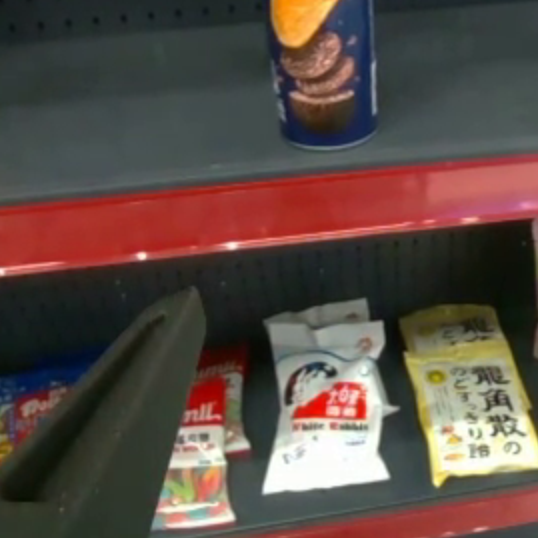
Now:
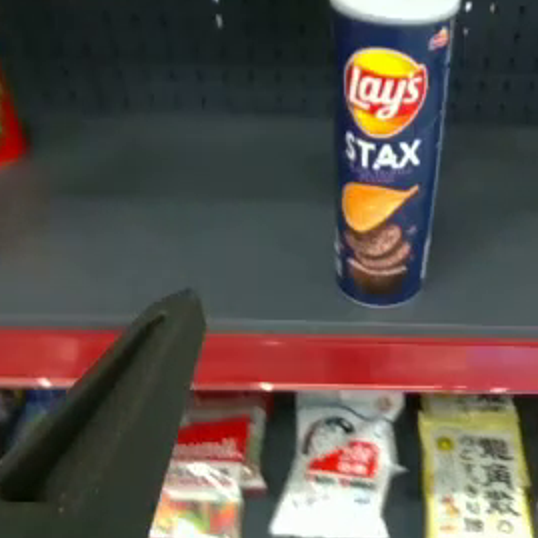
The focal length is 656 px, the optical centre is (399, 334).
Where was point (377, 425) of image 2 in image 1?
[360, 365]
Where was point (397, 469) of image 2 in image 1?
[388, 408]
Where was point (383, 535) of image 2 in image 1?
[382, 474]
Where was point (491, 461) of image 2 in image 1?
[487, 387]
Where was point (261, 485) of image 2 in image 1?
[245, 446]
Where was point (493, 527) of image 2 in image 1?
[499, 449]
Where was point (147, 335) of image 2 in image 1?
on the gripper
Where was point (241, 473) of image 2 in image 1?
[223, 436]
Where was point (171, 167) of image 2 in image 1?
[94, 74]
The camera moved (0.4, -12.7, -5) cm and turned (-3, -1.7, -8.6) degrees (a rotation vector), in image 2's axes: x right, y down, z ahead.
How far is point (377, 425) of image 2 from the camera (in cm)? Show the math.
In image 1: (360, 365)
Lens distortion: small
Without the rotation = (360, 365) rotated by (3, 1.7, 8.6) degrees = (378, 326)
Disparity in y = 326 - 425 = -99 px
Pixels from centre = 326 - 334 = -8 px
Depth = (focal length * move down - pixels from centre * move ahead) / disparity = (656 * (-12.7) - (-8) * (-5)) / (-99) = (-8331.2 - 40) / (-99) = -8371.2 / (-99) = 84.6 cm
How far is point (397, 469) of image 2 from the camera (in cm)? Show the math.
In image 1: (388, 408)
Lens distortion: small
Without the rotation = (388, 408) rotated by (3, 1.7, 8.6) degrees = (399, 372)
Disparity in y = 372 - 469 = -97 px
Pixels from centre = 372 - 334 = 38 px
Depth = (focal length * move down - pixels from centre * move ahead) / disparity = (656 * (-12.7) - 38 * (-5)) / (-97) = (-8331.2 - (-190)) / (-97) = -8141.2 / (-97) = 83.9 cm
